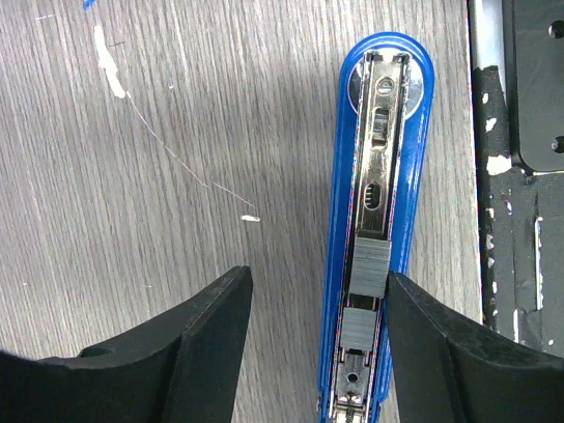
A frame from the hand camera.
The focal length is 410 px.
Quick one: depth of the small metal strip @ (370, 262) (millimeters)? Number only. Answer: 146
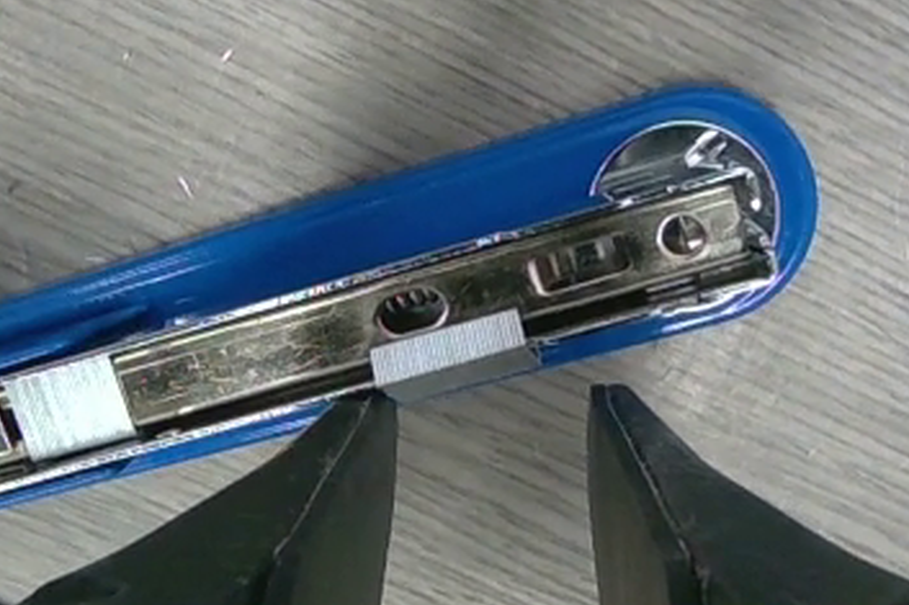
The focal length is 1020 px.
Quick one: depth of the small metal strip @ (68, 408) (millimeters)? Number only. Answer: 157
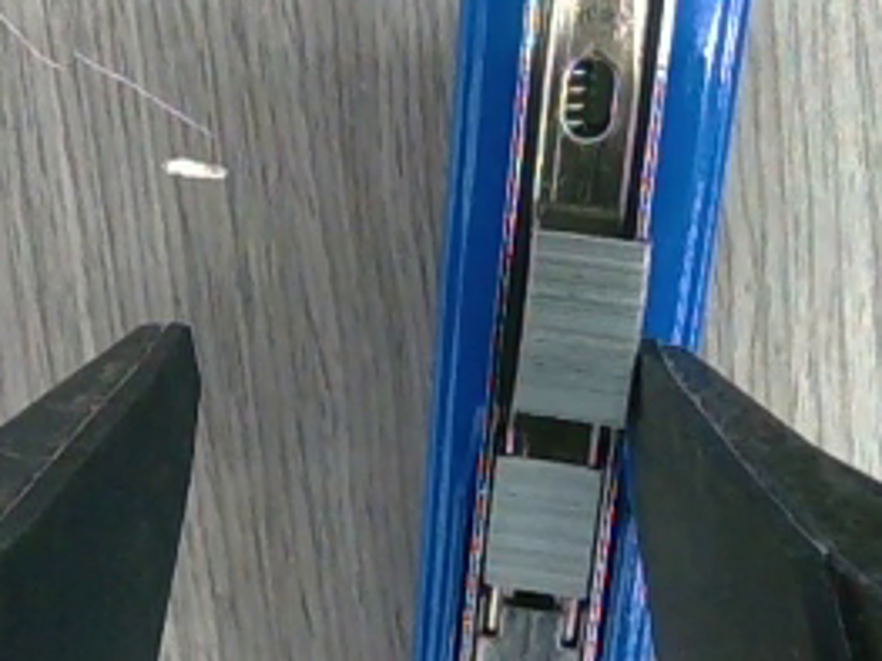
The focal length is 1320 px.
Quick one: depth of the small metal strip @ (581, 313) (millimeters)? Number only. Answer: 145
